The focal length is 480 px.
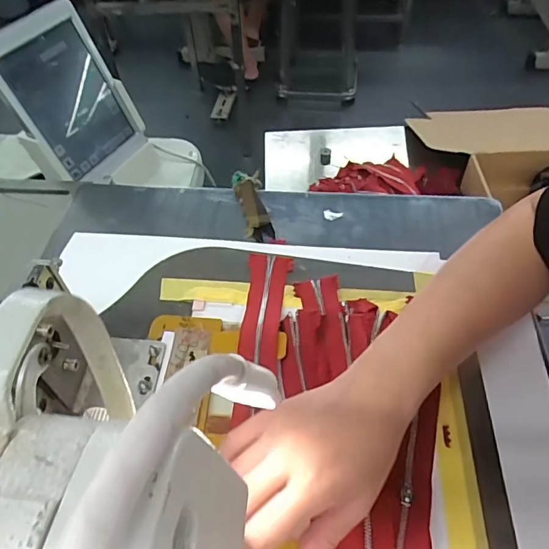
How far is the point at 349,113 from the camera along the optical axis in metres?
2.266

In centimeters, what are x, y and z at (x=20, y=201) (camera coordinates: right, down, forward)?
(-29.6, -8.5, 54.9)

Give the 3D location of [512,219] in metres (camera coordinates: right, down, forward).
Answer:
(0.187, -0.044, 0.376)

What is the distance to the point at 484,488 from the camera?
1.076ft

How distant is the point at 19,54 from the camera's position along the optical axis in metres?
0.566

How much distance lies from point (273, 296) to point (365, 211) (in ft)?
0.487

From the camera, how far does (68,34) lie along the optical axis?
62.0 cm

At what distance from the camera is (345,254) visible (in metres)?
0.461

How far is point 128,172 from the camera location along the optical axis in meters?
0.713

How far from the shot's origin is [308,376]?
37.0cm

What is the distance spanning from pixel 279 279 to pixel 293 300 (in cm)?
2.5

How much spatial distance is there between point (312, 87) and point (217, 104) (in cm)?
48.9

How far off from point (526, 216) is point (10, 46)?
58.6 cm

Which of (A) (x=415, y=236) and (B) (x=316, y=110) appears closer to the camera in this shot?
(A) (x=415, y=236)

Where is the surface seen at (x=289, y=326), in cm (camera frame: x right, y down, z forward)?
(1.2, 4.2, 39.6)

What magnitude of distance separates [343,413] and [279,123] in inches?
93.73

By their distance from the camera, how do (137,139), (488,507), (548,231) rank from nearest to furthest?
(488,507), (548,231), (137,139)

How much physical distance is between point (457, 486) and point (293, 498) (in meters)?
0.133

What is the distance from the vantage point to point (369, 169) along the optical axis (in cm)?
86.5

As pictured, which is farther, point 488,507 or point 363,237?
point 363,237

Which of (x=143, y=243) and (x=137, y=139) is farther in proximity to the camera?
(x=137, y=139)

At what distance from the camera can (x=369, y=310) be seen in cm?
41.0

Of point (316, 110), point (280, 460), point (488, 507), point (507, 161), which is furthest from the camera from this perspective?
point (316, 110)
